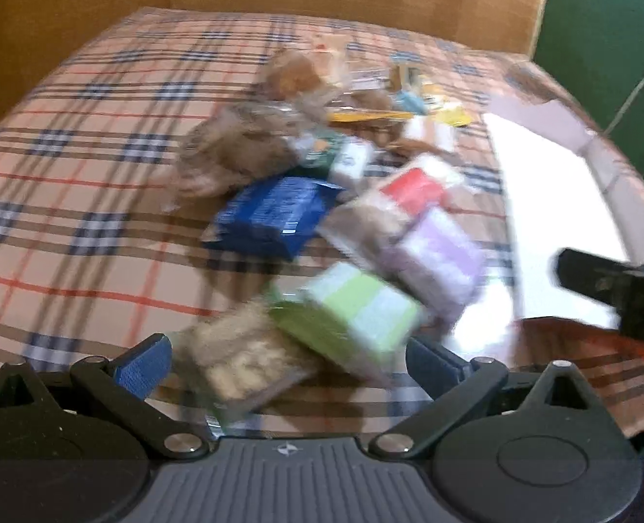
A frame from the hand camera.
| depth at point [140, 428] | 6.3 cm |
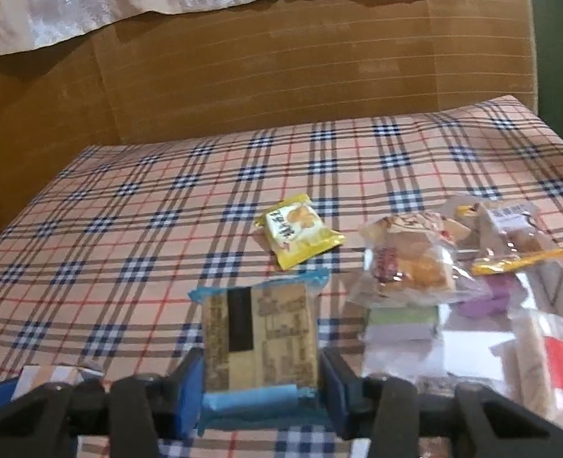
| depth at point [282, 209] | 41.7 cm |
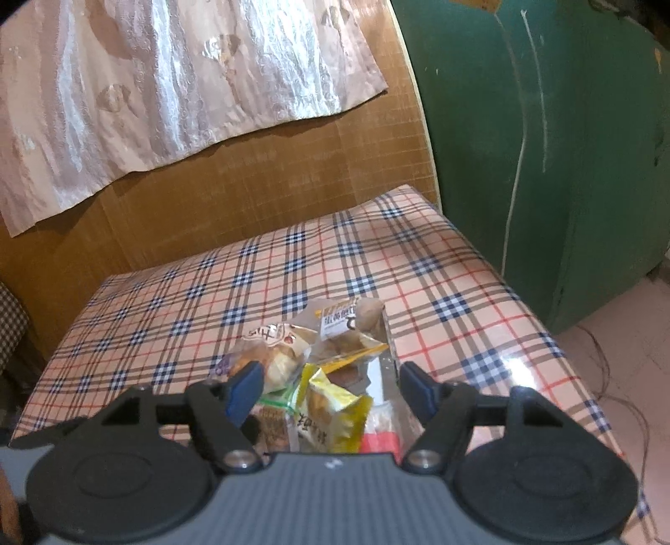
| depth at point [240, 130] | 65.5 cm |
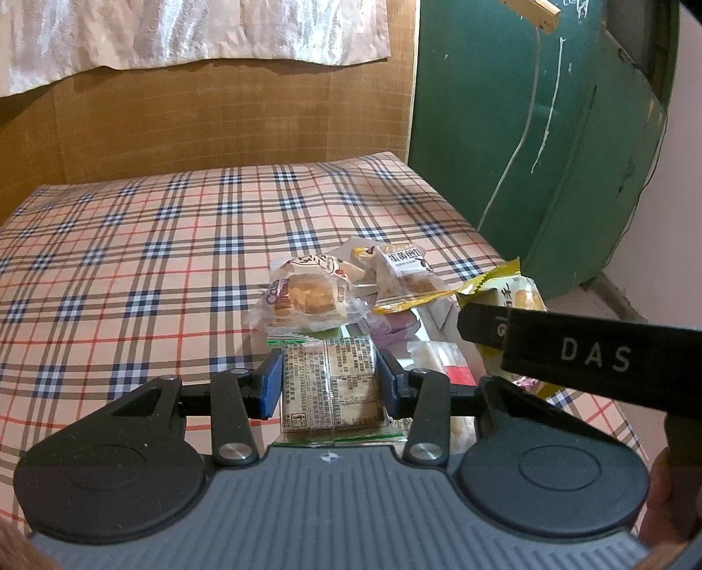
| depth at point [555, 112] | 48.4 cm |
